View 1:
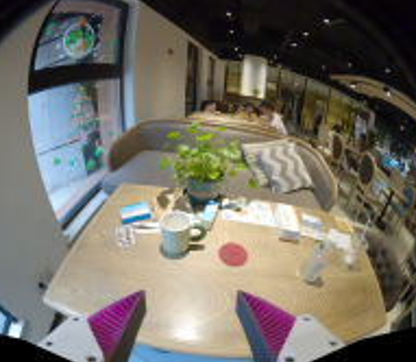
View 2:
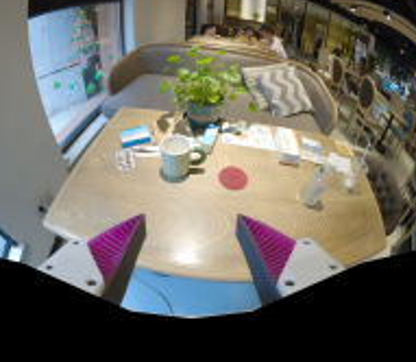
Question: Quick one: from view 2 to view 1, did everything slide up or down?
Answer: down

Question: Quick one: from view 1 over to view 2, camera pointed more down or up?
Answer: down

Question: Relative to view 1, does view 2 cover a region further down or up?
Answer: down

